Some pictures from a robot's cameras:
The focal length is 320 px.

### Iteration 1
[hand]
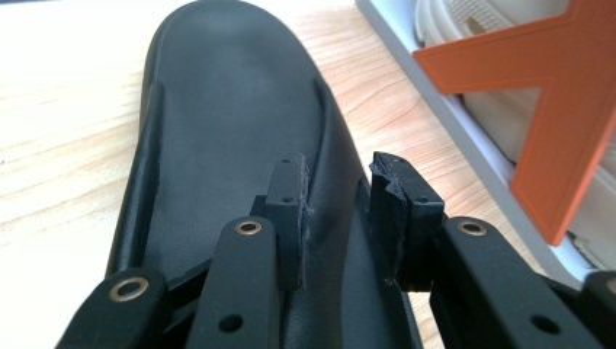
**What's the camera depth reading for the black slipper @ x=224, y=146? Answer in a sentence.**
In this image, the depth of the black slipper @ x=224, y=146 is roughly 153 mm.

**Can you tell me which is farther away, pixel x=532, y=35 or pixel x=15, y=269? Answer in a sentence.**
Comparing pixel x=15, y=269 and pixel x=532, y=35, the more distant object is pixel x=532, y=35.

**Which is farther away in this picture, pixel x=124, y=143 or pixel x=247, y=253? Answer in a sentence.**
Given pixel x=124, y=143 and pixel x=247, y=253, the farther one from the lens is pixel x=124, y=143.


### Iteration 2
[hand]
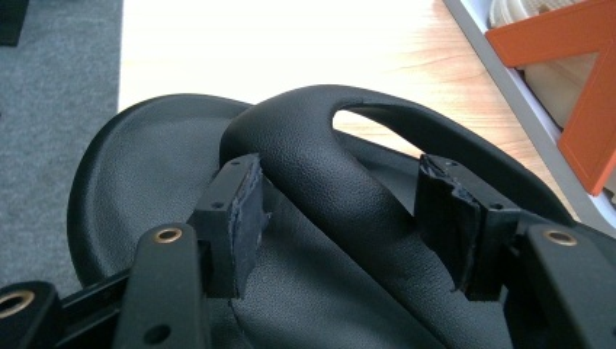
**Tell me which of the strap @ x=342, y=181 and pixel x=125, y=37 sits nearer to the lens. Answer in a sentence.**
Checking the strap @ x=342, y=181 against pixel x=125, y=37, the one with less depth is the strap @ x=342, y=181.

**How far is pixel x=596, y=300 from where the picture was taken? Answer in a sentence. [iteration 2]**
From where the picture was taken, pixel x=596, y=300 is about 49 mm away.

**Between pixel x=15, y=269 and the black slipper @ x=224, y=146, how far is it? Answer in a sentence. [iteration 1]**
The vector from the black slipper @ x=224, y=146 to pixel x=15, y=269 has a length of 98 mm.

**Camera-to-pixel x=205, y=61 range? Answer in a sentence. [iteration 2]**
Pixel x=205, y=61 lies at roughly 185 mm from the camera.

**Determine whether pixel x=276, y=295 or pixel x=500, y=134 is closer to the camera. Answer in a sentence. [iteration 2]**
Of pixel x=276, y=295 and pixel x=500, y=134, the camera is closer to pixel x=276, y=295.

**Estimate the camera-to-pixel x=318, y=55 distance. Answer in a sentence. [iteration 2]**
The camera is separated from pixel x=318, y=55 by 212 mm.

